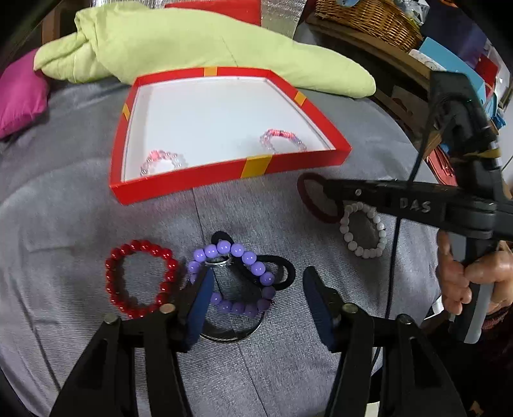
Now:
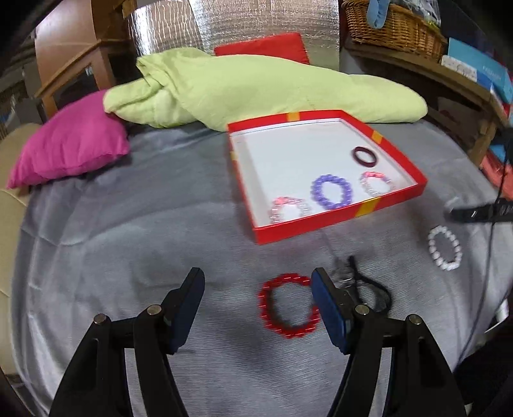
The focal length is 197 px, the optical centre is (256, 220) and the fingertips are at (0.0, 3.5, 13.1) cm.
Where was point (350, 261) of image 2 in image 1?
[218, 232]
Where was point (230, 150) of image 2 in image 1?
[125, 103]
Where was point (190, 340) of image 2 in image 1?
[53, 310]
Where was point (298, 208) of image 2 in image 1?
[172, 164]
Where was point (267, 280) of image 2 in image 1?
[118, 246]
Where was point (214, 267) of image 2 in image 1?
[76, 230]
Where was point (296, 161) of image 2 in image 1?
[193, 114]
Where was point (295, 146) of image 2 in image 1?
[200, 100]
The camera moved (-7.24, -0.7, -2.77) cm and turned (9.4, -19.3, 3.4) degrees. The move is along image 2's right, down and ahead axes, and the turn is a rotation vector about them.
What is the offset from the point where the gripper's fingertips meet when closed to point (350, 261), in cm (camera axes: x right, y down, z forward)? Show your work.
Same point in image 1: (218, 232)
Lens distortion: too large to triangulate
Depth by eye ~ 18.3 cm
Right of the camera ~ 9.7 cm
Down from the camera ~ 4.3 cm
From the fingertips = (right, down, depth) - fingertips = (9.7, 4.3, 18.3) - (0.0, 3.5, 13.1) = (9.7, 0.8, 5.2) cm
Between the fingers? no
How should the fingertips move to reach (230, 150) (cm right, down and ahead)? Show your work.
Same point in image 1: (125, 103)
Lens distortion: too large to triangulate
Depth by eye ~ 34.2 cm
Right of the camera ~ -4.7 cm
Down from the camera ~ -12.7 cm
From the fingertips = (right, down, depth) - fingertips = (-4.7, -12.7, 34.2) - (0.0, 3.5, 13.1) = (-4.7, -16.2, 21.1) cm
Between the fingers? no
